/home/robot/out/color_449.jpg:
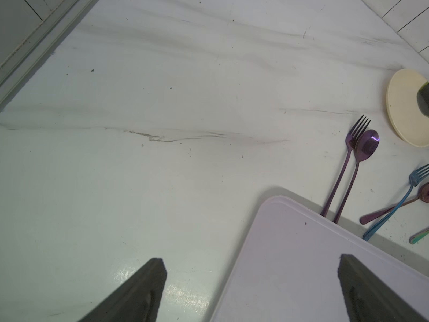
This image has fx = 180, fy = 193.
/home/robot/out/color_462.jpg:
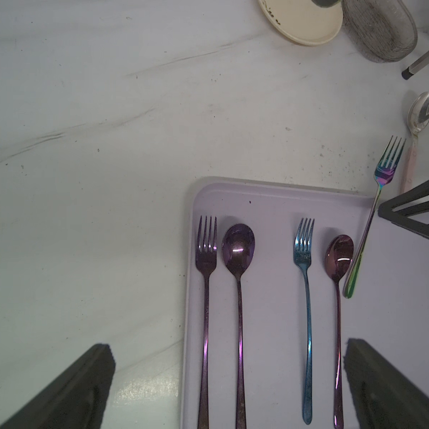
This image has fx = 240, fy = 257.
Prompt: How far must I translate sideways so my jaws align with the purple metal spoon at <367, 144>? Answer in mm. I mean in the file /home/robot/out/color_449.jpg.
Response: 220 millimeters to the right

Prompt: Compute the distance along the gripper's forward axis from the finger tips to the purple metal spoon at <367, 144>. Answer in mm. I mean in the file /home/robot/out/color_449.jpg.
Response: 225 millimeters

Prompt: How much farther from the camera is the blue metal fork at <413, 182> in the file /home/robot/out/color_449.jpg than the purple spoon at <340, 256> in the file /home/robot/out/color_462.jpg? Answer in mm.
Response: 57 millimeters

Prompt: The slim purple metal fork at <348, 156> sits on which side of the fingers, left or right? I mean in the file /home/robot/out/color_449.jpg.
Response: right

